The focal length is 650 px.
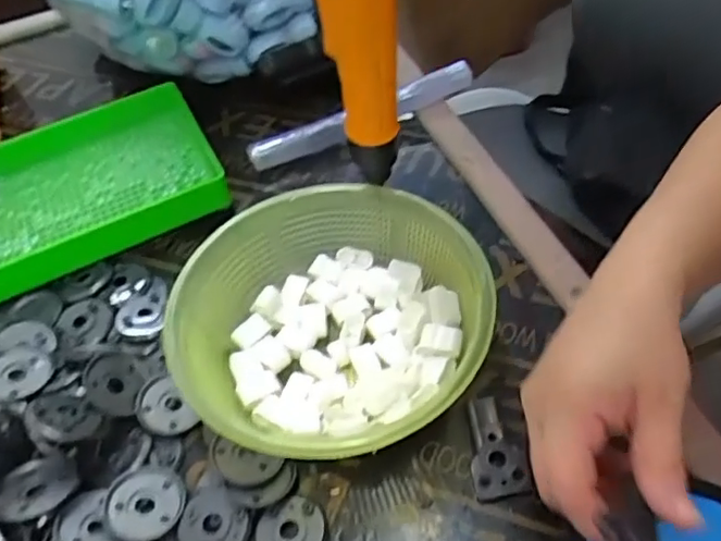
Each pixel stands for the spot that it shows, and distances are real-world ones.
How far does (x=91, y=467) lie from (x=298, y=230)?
0.196m

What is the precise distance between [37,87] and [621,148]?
651 millimetres

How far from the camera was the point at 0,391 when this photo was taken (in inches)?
16.51

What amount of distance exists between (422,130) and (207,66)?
20.5cm

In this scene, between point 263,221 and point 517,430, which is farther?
point 263,221

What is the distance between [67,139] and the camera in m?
0.584

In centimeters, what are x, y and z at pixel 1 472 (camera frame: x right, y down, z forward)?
(-20.4, 11.6, 38.4)

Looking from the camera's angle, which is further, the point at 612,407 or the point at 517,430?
the point at 517,430

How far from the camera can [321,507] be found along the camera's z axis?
379 mm

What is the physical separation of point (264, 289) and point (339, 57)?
174mm

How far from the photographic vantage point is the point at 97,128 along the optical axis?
585mm

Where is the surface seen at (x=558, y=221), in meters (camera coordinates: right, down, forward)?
(0.221, -0.055, 0.707)

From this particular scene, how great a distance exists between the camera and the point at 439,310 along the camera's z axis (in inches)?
16.47

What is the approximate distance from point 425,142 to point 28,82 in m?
0.436

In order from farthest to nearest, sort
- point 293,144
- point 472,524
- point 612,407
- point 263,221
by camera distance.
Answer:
point 293,144, point 263,221, point 472,524, point 612,407

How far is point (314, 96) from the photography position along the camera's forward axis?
0.605 metres

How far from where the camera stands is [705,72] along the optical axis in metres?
0.756

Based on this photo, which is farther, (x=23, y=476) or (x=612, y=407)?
(x=23, y=476)

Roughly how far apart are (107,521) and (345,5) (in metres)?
0.308

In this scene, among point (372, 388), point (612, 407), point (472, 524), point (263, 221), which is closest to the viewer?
point (612, 407)

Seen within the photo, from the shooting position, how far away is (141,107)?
58.2 centimetres

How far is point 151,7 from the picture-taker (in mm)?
520

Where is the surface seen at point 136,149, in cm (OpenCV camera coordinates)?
(-19.5, -10.6, 57.9)
